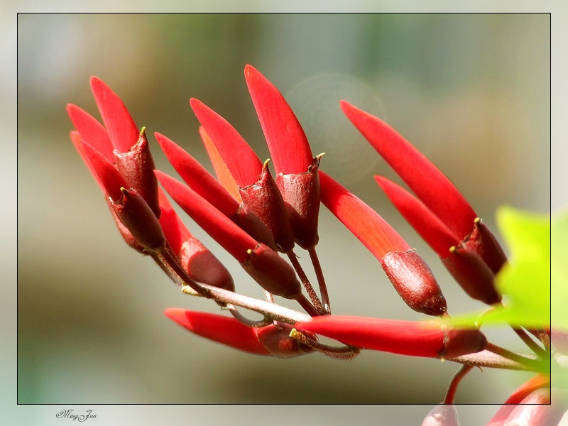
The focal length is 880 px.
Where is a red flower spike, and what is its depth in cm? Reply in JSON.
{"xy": [397, 335], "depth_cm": 14.6}
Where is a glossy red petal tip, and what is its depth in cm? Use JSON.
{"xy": [415, 170], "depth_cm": 15.8}
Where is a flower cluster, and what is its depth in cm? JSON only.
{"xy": [291, 228], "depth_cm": 17.9}
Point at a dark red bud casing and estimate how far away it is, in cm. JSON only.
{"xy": [302, 203], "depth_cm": 17.7}
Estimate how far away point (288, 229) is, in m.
0.175
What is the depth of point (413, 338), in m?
0.149
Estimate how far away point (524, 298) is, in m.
0.091
